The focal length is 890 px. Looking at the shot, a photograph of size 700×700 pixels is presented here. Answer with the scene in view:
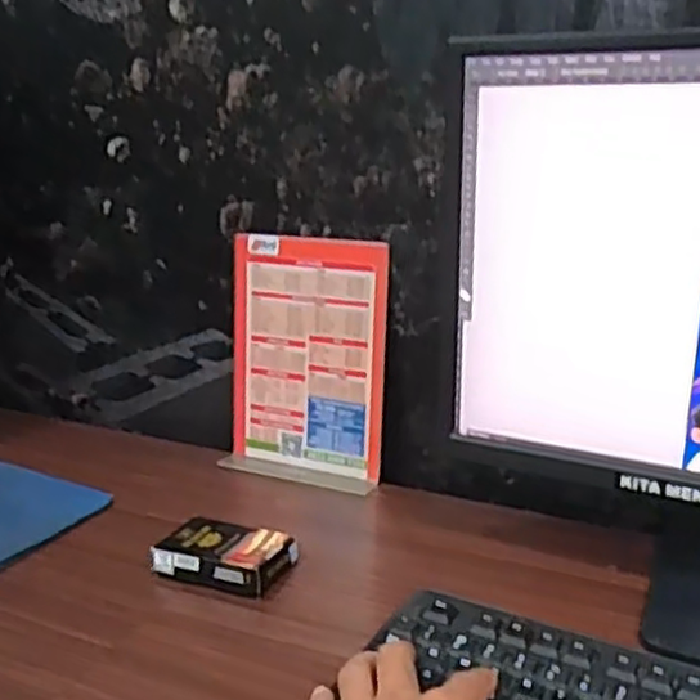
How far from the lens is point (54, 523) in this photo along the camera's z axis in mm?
717

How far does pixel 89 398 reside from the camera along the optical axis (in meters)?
0.96

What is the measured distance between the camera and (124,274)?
2.920 feet

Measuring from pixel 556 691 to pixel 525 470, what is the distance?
28.6cm

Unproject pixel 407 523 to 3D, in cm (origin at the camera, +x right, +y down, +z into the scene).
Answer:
(4.7, 14.3, 73.4)

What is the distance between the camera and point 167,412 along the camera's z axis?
912 millimetres

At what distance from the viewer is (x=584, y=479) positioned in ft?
2.48

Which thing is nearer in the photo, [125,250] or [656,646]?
[656,646]

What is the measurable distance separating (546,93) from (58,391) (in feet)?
2.10

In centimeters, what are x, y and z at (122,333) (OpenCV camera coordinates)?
(-23.9, -1.7, 92.0)

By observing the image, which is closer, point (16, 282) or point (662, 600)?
point (662, 600)

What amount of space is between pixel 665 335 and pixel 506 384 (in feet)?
0.37

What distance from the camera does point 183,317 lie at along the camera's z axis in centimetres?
87.0

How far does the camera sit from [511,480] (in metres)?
0.77

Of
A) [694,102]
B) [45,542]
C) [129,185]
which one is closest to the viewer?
[694,102]

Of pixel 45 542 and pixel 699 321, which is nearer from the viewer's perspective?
pixel 699 321

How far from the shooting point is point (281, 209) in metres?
0.79

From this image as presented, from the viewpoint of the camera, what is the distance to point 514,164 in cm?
58.7

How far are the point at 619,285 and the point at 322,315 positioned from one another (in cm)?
28.9

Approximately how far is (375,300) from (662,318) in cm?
26.3

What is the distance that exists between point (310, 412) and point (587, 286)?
30.7 cm

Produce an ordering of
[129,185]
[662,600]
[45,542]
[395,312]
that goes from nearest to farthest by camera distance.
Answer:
1. [662,600]
2. [45,542]
3. [395,312]
4. [129,185]

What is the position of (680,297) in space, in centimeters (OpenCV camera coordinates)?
(20.4, -3.2, 55.8)
